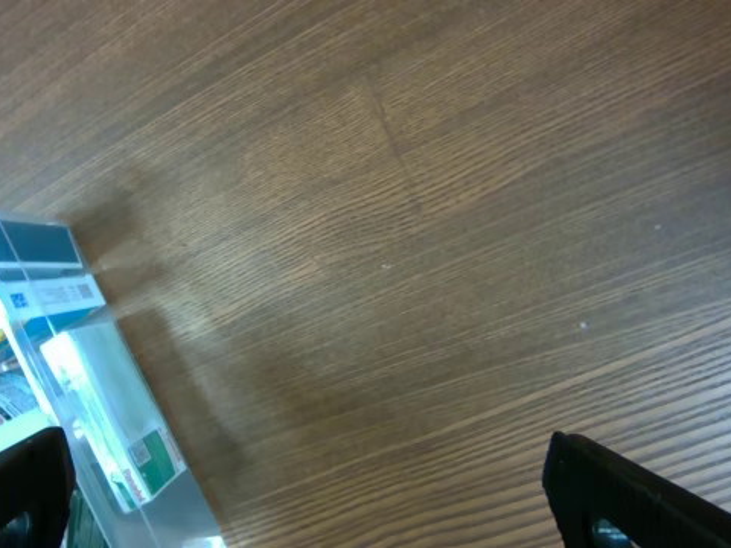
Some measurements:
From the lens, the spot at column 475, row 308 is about 311 millimetres away.
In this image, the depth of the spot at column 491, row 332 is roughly 311 millimetres.
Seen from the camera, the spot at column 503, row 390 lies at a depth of 312 millimetres.
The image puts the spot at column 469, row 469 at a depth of 317 millimetres.
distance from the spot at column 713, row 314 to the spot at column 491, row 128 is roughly 163 millimetres
